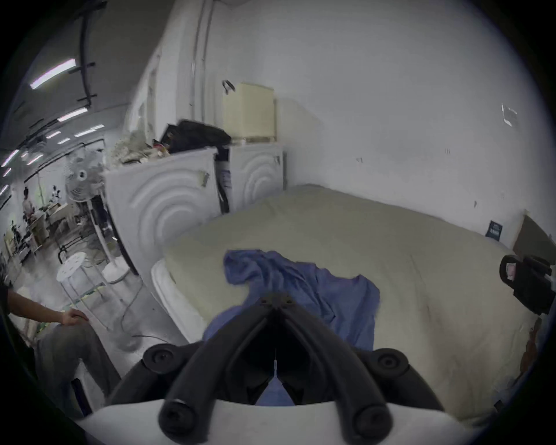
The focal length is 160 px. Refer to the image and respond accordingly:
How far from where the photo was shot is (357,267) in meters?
0.43

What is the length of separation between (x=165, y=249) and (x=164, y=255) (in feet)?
0.11

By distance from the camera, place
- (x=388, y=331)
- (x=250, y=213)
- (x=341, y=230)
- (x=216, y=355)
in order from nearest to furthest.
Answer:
1. (x=216, y=355)
2. (x=388, y=331)
3. (x=341, y=230)
4. (x=250, y=213)

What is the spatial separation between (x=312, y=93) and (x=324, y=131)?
1.118 feet

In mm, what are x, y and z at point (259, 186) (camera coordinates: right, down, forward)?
(-129, -249, 1092)

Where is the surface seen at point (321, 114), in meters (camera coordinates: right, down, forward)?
(0.329, -0.822, 1.040)

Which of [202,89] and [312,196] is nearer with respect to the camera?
[312,196]

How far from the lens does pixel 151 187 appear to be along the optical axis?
0.53 metres

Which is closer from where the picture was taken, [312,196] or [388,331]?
[388,331]

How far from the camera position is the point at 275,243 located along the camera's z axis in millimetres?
559

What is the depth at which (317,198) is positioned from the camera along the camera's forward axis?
967mm

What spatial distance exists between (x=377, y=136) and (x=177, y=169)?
3.913ft

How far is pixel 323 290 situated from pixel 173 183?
700mm

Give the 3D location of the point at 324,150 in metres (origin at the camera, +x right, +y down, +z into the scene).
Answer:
(0.354, -0.561, 1.151)

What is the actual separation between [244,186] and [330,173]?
0.67 meters

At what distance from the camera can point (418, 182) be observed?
81.2 centimetres

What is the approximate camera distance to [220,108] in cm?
139.0

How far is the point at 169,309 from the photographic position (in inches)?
15.70

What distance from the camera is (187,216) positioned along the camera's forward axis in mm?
702

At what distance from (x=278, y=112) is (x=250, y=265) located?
1.35 meters

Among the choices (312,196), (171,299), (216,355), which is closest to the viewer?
(216,355)

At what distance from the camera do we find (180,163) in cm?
60.8

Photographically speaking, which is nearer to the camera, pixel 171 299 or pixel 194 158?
pixel 171 299
